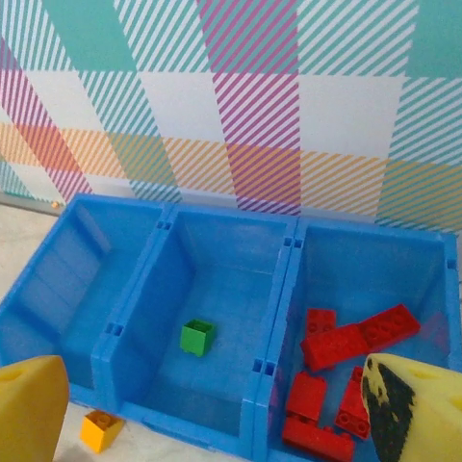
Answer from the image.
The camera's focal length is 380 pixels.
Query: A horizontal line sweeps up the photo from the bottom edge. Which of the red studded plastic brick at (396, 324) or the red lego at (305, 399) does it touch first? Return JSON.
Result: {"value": "the red lego"}
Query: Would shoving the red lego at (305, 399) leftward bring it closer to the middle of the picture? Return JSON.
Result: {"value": "yes"}
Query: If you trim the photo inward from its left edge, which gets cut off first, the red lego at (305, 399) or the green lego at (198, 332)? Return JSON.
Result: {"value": "the green lego"}
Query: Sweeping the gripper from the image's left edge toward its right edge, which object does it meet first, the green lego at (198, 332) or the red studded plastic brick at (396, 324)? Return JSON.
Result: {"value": "the green lego"}
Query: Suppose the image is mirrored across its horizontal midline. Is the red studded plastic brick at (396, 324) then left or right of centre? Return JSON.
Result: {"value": "right"}
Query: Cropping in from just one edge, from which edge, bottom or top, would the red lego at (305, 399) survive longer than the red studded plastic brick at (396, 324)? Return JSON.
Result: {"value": "top"}
